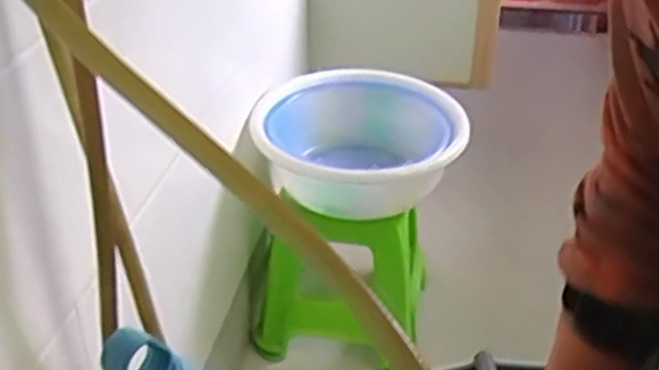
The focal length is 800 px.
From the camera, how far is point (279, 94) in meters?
1.539

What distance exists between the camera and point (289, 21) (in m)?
1.833

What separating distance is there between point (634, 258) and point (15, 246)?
1.915ft

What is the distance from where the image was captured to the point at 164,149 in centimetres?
106.8

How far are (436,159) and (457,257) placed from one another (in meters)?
1.413

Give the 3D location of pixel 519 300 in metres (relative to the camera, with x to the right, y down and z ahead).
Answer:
(0.675, 0.410, 2.837)

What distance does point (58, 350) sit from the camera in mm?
852

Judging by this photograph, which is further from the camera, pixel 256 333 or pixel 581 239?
pixel 256 333

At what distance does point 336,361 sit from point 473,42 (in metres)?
0.744

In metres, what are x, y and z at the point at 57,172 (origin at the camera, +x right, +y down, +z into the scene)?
(-0.286, -0.014, 0.853)

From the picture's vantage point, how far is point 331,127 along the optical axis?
1.549m

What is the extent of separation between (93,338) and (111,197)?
0.242 metres

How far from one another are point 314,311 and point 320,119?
38.4 cm

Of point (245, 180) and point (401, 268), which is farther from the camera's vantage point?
point (401, 268)

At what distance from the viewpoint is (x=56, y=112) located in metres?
0.816

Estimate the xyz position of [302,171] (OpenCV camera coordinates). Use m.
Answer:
(-0.045, -0.024, 1.349)

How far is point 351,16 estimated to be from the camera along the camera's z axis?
68.05 inches

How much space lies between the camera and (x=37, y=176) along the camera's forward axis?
2.695ft

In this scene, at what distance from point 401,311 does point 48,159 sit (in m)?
0.956

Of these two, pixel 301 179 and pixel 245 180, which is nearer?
pixel 245 180

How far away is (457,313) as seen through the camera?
2786 mm

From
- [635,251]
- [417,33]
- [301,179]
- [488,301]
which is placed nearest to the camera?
[635,251]

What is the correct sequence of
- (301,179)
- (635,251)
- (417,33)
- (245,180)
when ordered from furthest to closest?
1. (417,33)
2. (301,179)
3. (245,180)
4. (635,251)
